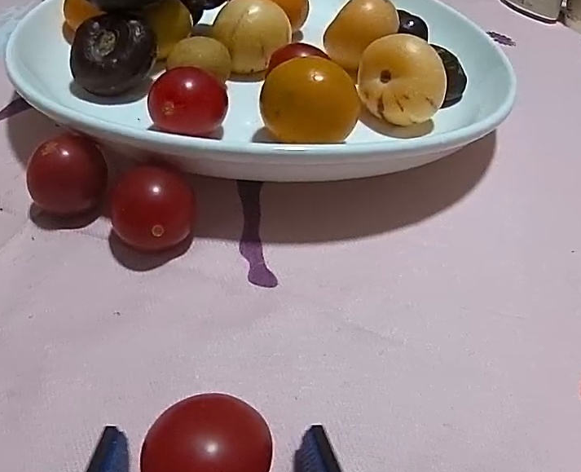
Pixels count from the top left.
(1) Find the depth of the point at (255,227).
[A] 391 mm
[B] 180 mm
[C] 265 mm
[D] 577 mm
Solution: [B]
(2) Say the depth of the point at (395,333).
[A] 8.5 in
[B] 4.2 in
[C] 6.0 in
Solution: [C]
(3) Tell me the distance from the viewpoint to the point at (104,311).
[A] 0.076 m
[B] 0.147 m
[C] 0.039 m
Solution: [B]
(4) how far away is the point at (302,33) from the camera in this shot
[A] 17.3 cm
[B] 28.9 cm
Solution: [B]
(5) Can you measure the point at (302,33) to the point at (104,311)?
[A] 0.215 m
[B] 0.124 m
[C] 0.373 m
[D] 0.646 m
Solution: [A]
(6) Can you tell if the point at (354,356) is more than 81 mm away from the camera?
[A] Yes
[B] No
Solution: [A]
